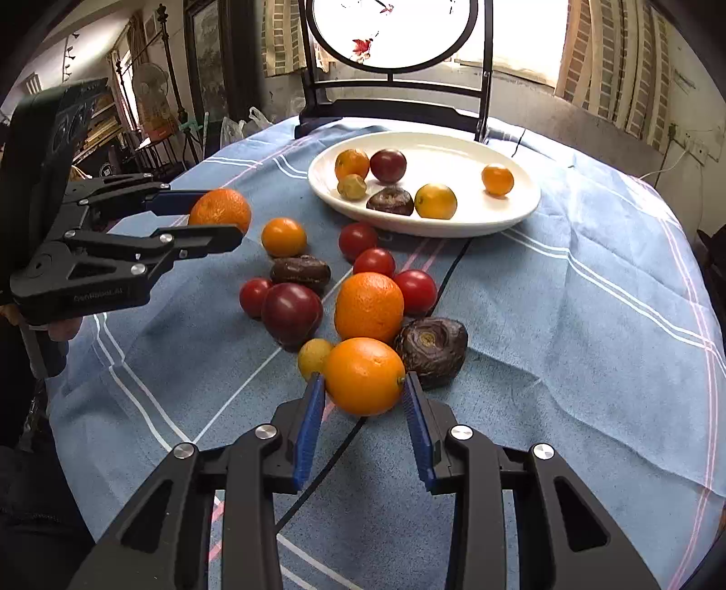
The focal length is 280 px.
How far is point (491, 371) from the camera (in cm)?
15.3
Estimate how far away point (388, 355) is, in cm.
12.1
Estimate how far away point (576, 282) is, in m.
0.197
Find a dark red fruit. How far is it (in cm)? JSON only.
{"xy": [291, 308], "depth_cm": 15.9}
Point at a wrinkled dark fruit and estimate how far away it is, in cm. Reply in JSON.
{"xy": [429, 347], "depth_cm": 14.8}
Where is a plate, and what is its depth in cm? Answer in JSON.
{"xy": [447, 160], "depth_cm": 32.6}
